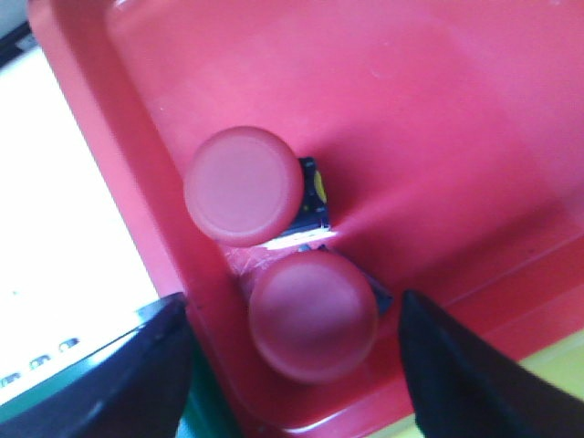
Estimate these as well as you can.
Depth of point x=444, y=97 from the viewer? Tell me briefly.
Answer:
About 7.6 inches.
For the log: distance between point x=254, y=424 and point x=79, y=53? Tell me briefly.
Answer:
Roughly 7.0 inches in a straight line.
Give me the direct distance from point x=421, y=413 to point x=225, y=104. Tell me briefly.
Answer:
roughly 6.1 inches
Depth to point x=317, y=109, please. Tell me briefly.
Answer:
Somewhere near 7.9 inches.
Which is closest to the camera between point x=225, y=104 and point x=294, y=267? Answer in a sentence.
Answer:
Point x=294, y=267 sits closer.
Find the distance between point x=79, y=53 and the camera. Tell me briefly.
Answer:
Roughly 8.2 inches.
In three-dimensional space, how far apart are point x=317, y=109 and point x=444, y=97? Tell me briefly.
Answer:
Roughly 2.2 inches.
